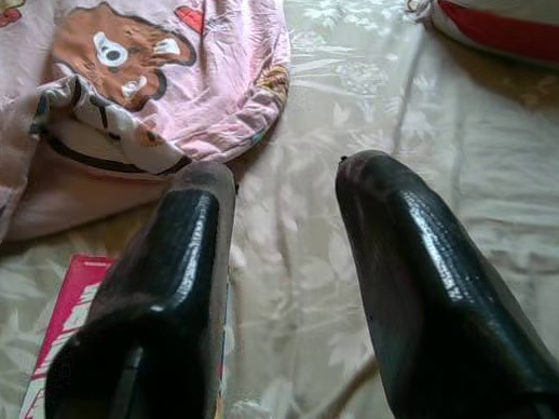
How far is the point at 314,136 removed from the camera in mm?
586

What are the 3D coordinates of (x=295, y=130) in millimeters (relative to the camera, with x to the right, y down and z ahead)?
(21, -107, 586)

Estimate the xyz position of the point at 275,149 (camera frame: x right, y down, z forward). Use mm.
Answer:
(-5, -77, 559)

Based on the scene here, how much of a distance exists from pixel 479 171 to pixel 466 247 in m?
0.597

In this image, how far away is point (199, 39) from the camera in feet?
2.146

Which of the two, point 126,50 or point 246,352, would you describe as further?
point 126,50

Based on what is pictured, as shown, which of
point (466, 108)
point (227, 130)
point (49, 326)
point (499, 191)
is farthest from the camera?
point (466, 108)

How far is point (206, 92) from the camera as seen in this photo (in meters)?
0.574

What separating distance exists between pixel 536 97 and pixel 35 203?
0.785m

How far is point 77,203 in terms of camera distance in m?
0.431

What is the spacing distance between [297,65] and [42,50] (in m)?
0.364

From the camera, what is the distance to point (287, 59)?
0.640 meters

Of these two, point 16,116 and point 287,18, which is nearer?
point 16,116

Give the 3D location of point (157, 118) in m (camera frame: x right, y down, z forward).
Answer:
(-0.150, -0.112, 0.530)

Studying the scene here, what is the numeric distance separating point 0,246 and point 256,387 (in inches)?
10.76

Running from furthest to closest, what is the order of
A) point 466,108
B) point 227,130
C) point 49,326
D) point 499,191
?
point 466,108, point 499,191, point 227,130, point 49,326

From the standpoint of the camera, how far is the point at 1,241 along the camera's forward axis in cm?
39.0

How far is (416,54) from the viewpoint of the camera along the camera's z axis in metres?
0.760

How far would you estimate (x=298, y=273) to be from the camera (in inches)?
17.81

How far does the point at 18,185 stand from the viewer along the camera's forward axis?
1.293 ft

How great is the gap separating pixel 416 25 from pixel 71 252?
731 millimetres

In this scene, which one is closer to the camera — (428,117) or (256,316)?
(256,316)

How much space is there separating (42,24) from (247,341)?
0.546 metres
